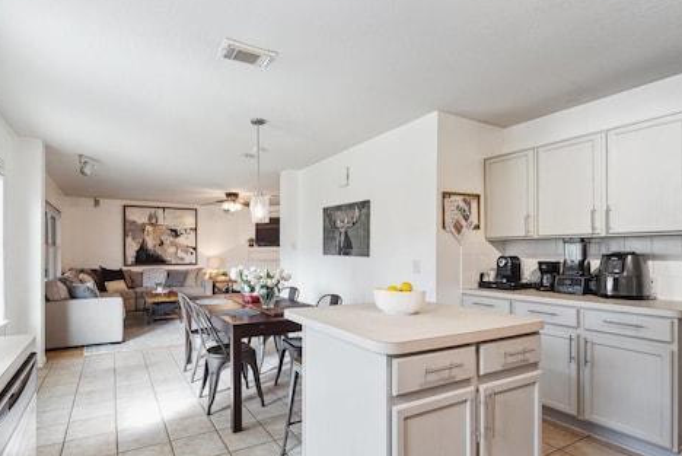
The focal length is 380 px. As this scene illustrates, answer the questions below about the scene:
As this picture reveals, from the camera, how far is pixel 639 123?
274cm

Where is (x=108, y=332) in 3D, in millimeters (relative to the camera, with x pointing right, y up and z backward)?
(-2932, -1323, -4361)

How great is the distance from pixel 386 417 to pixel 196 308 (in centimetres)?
216

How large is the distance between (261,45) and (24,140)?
313 cm

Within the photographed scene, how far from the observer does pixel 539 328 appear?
1.75 meters

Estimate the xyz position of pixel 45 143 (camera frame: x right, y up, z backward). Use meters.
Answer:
(-3.18, 0.91, -3.72)

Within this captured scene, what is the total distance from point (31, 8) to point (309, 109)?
1918 mm

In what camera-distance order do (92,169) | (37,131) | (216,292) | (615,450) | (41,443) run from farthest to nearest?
(216,292) → (92,169) → (37,131) → (615,450) → (41,443)

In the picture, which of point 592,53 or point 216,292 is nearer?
point 592,53

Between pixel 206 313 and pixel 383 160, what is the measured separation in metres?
2.28

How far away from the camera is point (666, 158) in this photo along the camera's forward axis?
2.62m

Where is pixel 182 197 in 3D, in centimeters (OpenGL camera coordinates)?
(-332, 63, -751)

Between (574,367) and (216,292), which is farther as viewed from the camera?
(216,292)

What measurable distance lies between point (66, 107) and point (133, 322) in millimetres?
4278

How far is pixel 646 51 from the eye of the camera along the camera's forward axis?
2.48 m

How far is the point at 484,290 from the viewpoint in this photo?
10.7 ft

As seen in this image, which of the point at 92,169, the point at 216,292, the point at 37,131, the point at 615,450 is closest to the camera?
the point at 615,450

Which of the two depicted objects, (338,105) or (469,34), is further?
(338,105)

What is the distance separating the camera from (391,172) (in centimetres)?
383

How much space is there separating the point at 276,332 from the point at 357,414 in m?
1.32

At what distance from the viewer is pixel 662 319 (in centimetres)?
234

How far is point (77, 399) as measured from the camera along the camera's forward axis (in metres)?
2.78

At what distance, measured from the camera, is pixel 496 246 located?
368 cm
